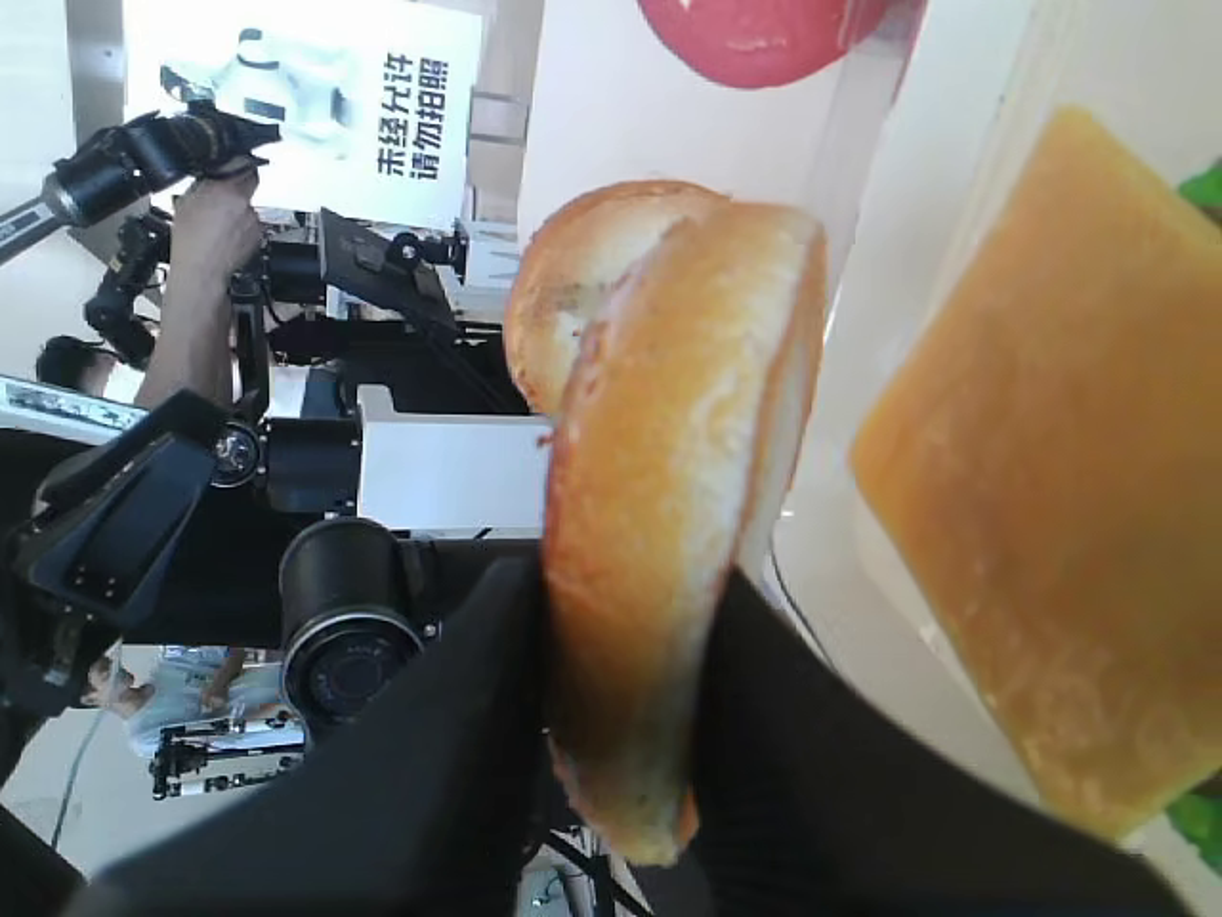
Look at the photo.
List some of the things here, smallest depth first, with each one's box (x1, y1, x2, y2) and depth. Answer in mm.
- white tray: [777, 0, 1222, 915], 232 mm
- white paper sign: [124, 0, 483, 229], 2590 mm

